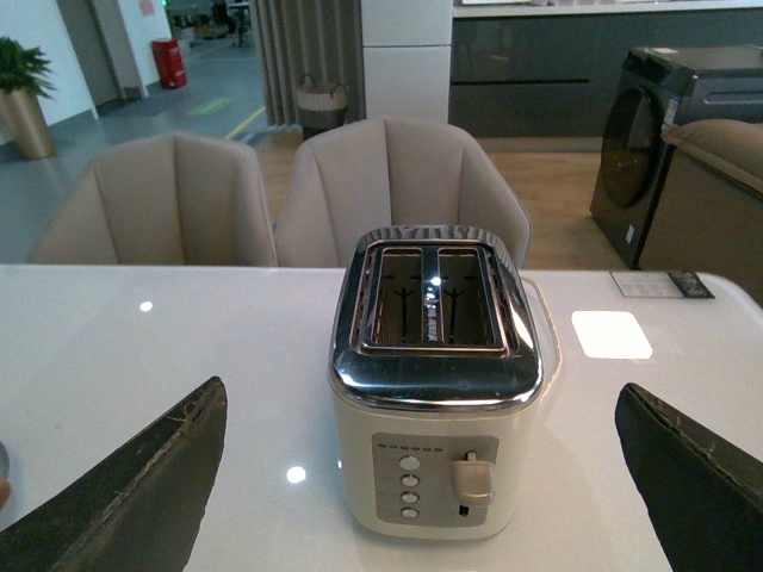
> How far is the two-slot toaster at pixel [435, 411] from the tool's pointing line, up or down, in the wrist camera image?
down 0.145 meters
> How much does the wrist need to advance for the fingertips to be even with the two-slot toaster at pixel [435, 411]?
0.145 meters
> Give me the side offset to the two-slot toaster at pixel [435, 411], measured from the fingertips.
right 0.026 meters
